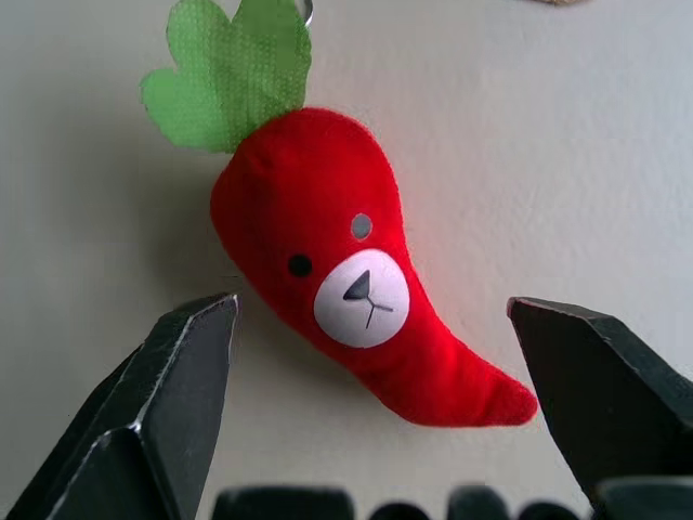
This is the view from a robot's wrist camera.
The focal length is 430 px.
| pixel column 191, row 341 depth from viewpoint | 2.9 inches |
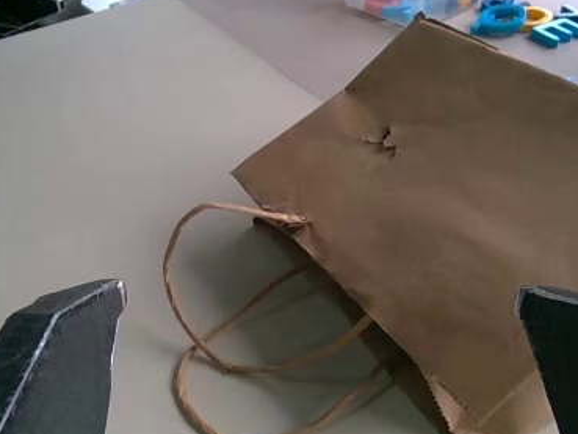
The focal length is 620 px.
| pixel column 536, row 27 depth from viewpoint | 22.3 inches |
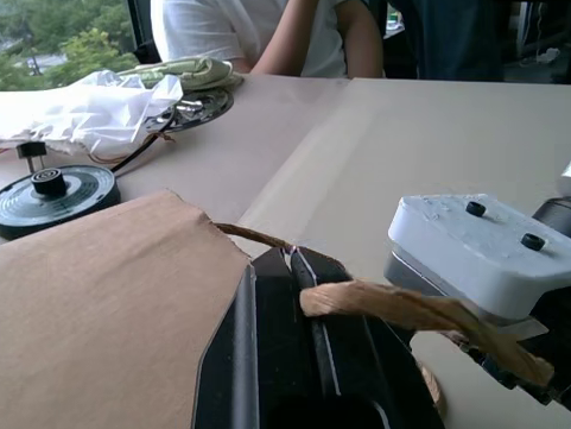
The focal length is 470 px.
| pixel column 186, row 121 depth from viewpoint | 24.9 inches |
